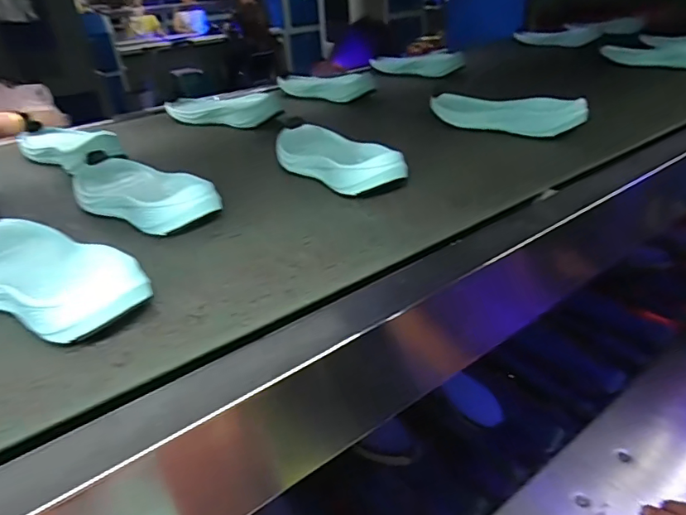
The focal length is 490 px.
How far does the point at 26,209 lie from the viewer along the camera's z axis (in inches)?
21.99

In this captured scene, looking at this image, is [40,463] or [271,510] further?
[271,510]

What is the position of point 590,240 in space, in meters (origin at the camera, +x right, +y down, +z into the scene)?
(0.666, -0.046, 1.336)

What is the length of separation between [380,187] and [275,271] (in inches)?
6.85

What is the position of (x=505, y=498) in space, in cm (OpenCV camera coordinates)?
(23.1, 34.5, 70.8)

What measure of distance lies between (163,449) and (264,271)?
23.2 cm

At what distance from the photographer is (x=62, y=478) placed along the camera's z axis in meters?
0.232

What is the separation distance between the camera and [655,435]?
2.434ft

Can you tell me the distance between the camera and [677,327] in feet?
3.354

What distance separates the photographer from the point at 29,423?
0.278 metres

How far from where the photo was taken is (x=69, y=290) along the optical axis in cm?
34.5

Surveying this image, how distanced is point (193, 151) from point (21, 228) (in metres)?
0.320

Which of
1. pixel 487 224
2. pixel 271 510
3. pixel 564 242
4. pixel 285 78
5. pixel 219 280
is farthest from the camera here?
pixel 564 242

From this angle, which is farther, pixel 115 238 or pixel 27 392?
pixel 115 238

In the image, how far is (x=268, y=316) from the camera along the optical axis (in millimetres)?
353

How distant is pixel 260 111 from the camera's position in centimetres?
78.9

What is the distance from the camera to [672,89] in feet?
3.548

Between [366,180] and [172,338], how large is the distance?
0.263 meters

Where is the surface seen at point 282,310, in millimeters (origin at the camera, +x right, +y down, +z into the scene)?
(-44, 39, 358)

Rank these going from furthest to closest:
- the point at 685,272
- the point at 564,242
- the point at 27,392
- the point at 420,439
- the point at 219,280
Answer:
the point at 564,242, the point at 685,272, the point at 420,439, the point at 219,280, the point at 27,392

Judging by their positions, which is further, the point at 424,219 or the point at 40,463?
the point at 424,219

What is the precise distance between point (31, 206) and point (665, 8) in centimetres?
157.7

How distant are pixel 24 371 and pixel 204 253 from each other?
0.169 metres
